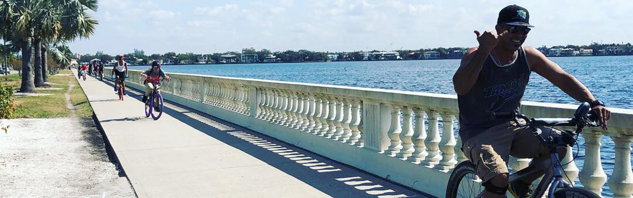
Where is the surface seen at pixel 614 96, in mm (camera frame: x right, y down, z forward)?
(18711, -186, 40969)

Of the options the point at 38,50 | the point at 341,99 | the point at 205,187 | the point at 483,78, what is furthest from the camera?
the point at 38,50

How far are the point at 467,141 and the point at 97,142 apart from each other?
890 cm

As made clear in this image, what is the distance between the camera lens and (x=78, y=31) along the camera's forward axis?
3341 cm

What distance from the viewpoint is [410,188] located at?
684cm

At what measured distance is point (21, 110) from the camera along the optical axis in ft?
60.4

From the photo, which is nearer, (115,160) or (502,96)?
(502,96)

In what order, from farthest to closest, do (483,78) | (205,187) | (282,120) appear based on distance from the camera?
(282,120) > (205,187) > (483,78)

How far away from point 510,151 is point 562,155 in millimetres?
447

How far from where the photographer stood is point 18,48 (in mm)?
47625

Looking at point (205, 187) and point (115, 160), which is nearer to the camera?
point (205, 187)

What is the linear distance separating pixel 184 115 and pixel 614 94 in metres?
34.0

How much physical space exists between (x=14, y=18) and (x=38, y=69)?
6635 millimetres

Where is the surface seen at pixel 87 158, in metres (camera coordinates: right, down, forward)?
(-3.39, 0.87, 9.64)

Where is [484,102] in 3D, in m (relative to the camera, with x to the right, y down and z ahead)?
(1.05, 0.02, 4.09)

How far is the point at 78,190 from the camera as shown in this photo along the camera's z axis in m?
7.26

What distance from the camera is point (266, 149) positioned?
980 cm

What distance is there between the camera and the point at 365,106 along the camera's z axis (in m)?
7.85

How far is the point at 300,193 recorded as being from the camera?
6715 mm

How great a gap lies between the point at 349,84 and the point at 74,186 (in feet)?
214

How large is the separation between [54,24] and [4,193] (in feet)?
83.4

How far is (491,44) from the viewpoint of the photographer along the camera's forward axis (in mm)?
3602

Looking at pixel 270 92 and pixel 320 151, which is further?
pixel 270 92
